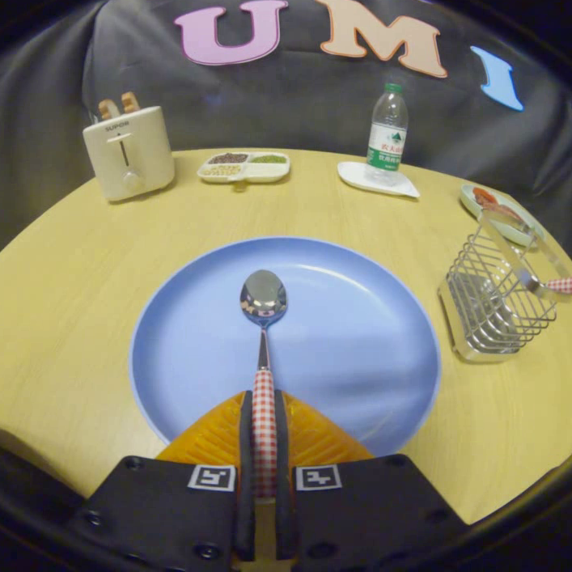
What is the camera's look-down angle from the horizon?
49 degrees

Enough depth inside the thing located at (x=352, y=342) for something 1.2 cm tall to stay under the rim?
yep

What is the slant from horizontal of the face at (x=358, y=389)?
8 degrees

